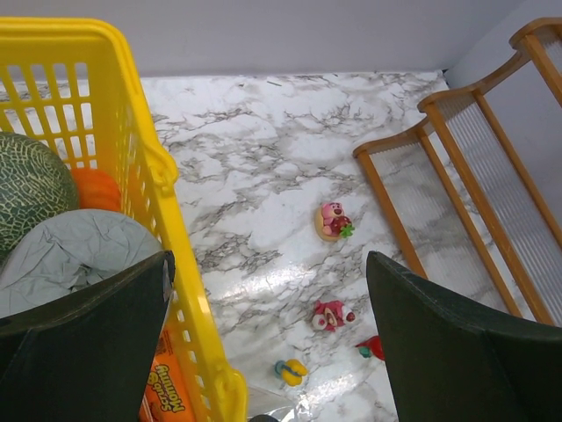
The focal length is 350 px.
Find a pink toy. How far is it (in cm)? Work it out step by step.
Position in the image: (332, 314)
Endpoints: (314, 316), (355, 316)
Size in pixels = 355 − 314 = 41 px
True size ≈ 6.0 cm
Depth = focal length × true size / size in pixels = 350 × 6.0 / 41 = 51.2 cm
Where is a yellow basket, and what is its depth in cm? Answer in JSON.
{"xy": [49, 50], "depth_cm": 27.2}
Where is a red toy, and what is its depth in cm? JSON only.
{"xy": [370, 347], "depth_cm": 49.6}
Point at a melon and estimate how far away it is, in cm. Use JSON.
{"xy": [38, 188], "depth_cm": 28.9}
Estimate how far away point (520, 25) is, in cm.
71.5
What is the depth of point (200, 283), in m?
0.247
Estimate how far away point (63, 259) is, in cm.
21.2
